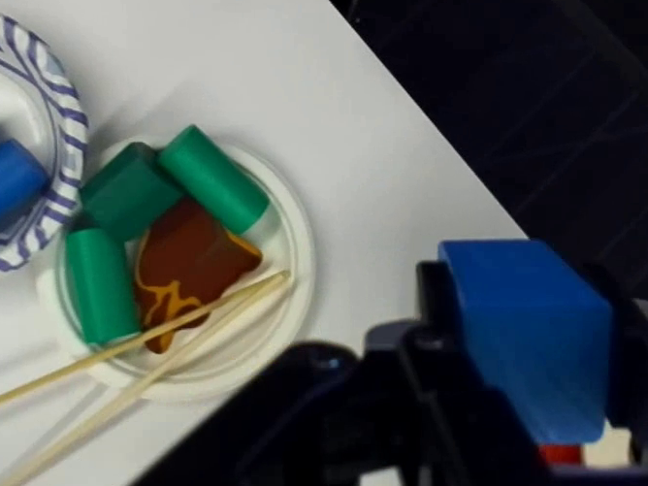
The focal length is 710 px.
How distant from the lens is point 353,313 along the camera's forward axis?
428 millimetres

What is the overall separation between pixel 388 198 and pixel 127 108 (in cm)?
16.1

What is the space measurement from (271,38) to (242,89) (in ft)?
0.116

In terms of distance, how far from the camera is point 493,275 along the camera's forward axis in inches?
6.28

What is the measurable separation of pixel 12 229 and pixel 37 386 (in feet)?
0.281

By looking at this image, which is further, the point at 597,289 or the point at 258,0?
the point at 258,0

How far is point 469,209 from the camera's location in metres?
0.436

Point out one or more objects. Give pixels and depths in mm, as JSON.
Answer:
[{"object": "blue rectangular block", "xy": [538, 345], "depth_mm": 142}]

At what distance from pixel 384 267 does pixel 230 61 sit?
15.3cm

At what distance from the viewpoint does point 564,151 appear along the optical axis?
4.035ft

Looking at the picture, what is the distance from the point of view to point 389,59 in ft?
3.942

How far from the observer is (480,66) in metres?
1.215

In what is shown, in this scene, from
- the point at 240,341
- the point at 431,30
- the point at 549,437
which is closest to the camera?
the point at 549,437

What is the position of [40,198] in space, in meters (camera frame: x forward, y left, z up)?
(0.406, 0.155, 0.025)

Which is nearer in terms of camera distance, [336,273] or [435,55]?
[336,273]

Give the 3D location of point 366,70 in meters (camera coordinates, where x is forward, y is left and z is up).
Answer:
(0.429, -0.026, 0.105)

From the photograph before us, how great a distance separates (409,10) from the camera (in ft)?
3.946

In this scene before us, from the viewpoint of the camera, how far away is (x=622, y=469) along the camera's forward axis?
0.095 meters
